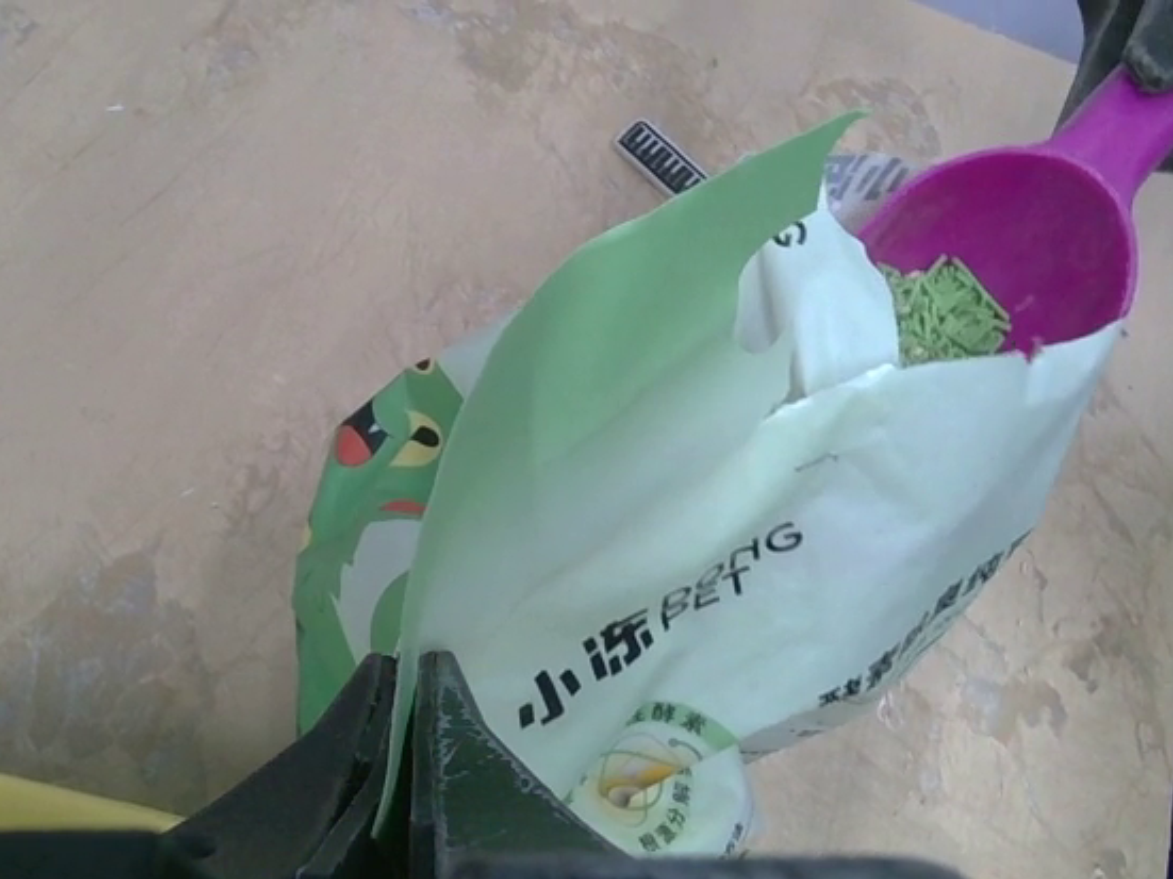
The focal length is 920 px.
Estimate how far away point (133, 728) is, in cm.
34.2
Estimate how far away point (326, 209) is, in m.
0.436
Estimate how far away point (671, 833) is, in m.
0.201
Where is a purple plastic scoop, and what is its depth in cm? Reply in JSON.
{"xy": [1022, 207], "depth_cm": 21.0}
